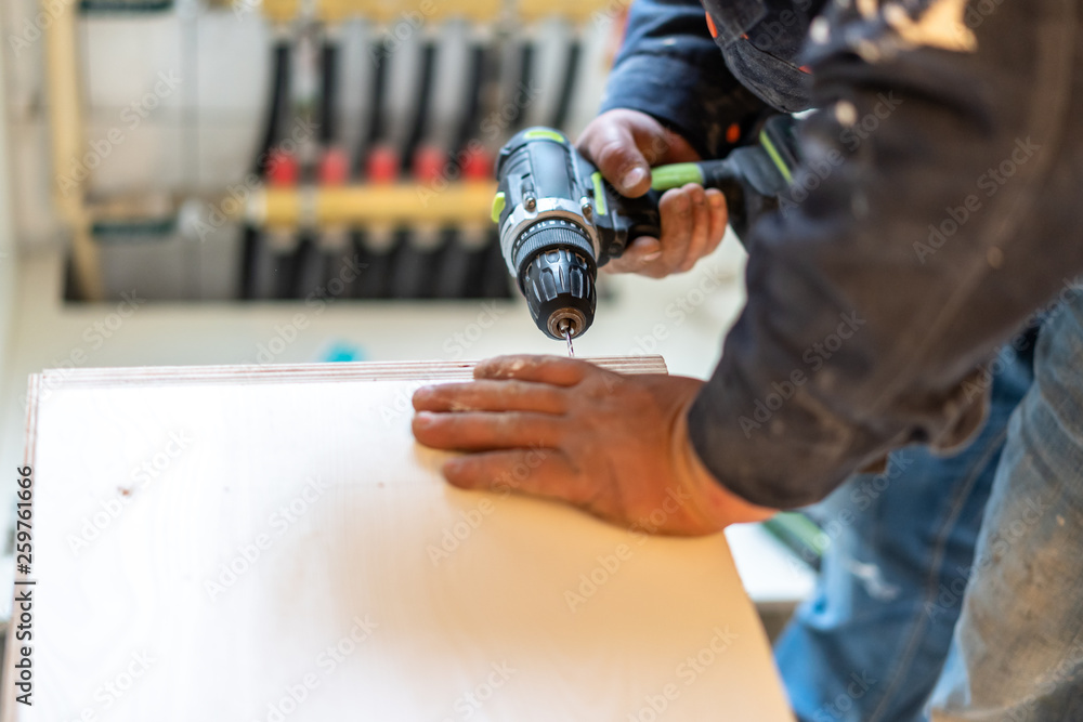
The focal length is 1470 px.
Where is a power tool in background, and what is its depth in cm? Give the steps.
Location: (605, 220)
Endpoints: (501, 248), (794, 153)
Size in pixels = √((794 - 501)² + (248 - 153)²) = 308 px
Actual size ≈ 19.0 cm
Depth = focal length · actual size / size in pixels = 1470 · 19.0 / 308 = 90.7 cm
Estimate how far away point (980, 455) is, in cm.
108.3
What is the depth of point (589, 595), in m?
0.757
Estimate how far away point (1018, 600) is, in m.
0.893
